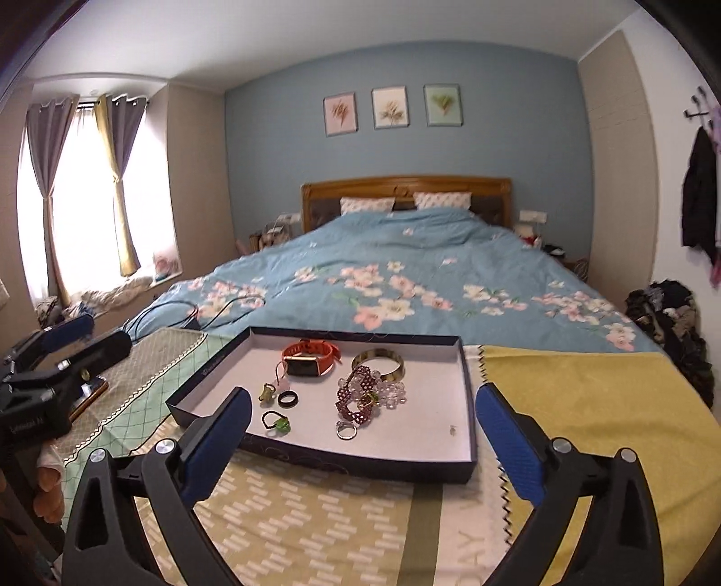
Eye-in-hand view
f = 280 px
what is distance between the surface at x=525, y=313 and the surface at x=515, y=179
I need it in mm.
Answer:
1873
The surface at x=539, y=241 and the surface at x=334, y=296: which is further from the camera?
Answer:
surface at x=539, y=241
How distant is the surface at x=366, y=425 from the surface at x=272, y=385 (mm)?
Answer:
116
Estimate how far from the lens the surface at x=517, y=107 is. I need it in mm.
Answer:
1571
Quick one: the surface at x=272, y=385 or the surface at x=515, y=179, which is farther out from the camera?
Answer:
surface at x=515, y=179
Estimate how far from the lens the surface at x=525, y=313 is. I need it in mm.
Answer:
620
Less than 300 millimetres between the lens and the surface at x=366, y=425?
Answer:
Yes
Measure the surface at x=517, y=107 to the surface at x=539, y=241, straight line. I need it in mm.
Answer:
1198
